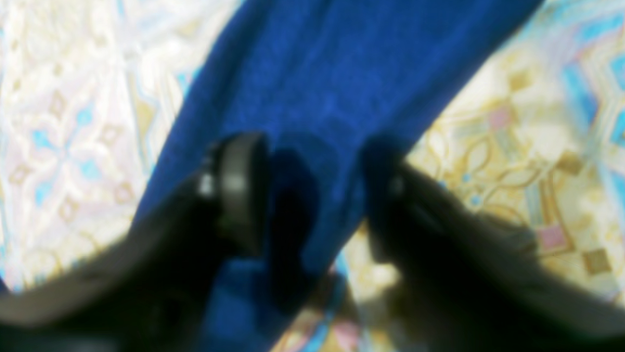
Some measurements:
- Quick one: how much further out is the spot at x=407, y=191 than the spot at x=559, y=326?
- 39 mm
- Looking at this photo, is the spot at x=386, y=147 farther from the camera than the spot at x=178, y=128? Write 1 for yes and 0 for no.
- 0
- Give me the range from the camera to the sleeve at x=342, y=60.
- 114 mm
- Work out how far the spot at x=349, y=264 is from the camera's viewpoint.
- 113 mm
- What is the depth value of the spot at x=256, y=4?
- 123 mm
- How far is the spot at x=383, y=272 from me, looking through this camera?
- 113 mm
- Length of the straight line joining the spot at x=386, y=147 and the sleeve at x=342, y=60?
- 38 mm
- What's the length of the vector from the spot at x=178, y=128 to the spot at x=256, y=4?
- 62 mm
